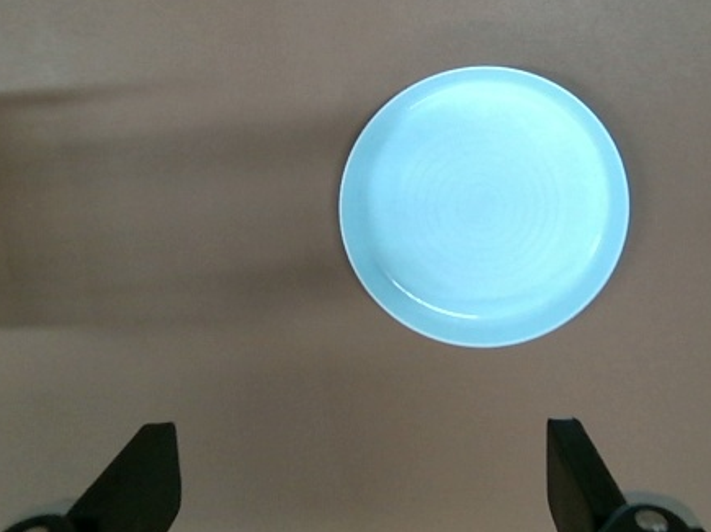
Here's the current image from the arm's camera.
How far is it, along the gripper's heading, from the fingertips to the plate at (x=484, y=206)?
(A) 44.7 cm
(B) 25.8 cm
(B) 25.8 cm
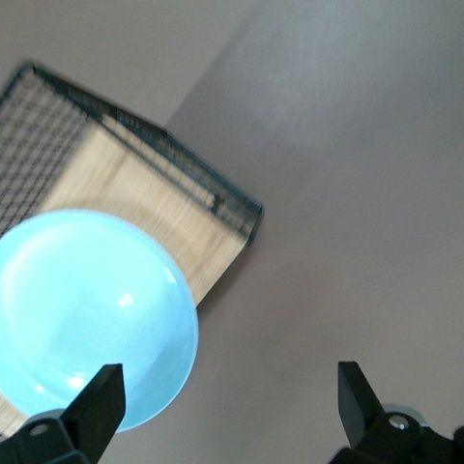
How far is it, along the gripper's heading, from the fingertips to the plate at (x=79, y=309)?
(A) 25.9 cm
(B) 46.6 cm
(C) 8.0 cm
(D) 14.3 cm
(D) 14.3 cm
